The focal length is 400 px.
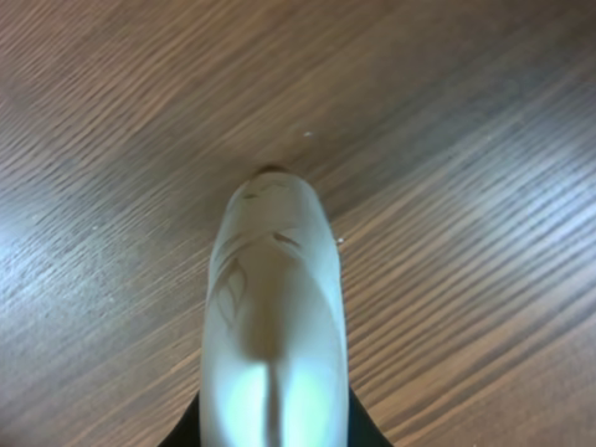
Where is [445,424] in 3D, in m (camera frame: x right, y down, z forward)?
(0.100, 0.137, 0.276)

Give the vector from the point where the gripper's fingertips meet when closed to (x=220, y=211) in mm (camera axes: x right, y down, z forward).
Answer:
(-41, -41, 134)

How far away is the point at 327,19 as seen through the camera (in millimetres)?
205

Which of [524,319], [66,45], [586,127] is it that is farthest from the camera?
[524,319]

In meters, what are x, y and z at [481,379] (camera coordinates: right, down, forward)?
(0.121, 0.103, 0.268)

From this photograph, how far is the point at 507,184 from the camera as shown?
23.4 cm

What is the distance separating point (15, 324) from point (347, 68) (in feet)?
0.810

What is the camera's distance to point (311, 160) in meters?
0.224

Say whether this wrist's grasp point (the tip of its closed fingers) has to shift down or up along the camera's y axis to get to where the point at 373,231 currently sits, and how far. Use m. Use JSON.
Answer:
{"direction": "up", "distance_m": 0.030}

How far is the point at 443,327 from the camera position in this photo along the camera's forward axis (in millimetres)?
256

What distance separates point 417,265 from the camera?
0.244 metres

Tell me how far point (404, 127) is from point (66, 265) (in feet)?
0.687

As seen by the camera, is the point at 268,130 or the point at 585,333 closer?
the point at 268,130

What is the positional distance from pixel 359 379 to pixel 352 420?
0.705 ft

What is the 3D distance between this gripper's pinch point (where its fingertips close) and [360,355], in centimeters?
17.6

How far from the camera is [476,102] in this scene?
0.220 metres

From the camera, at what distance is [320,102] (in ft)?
0.708

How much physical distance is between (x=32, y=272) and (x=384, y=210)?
21.0 cm

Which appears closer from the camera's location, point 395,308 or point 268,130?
point 268,130

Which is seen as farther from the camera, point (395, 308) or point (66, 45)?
point (395, 308)

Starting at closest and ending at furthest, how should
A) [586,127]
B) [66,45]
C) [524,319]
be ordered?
1. [66,45]
2. [586,127]
3. [524,319]

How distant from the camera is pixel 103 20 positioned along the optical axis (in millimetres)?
199

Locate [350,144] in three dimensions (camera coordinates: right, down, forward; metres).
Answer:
(0.029, -0.043, 0.223)

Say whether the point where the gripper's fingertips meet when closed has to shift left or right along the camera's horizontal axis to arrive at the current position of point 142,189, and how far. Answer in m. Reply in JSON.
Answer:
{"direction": "left", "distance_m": 0.084}

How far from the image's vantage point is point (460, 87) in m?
0.218

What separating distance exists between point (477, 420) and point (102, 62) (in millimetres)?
321

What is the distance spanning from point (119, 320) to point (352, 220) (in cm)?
15.3
